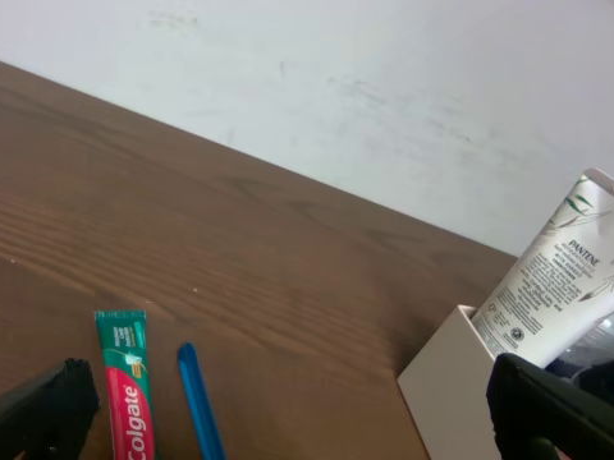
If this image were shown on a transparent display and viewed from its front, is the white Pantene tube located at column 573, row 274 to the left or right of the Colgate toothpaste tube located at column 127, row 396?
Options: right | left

right

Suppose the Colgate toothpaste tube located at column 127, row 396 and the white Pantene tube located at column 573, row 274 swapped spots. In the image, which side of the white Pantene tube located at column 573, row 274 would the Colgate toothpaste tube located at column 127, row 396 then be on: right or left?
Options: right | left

right

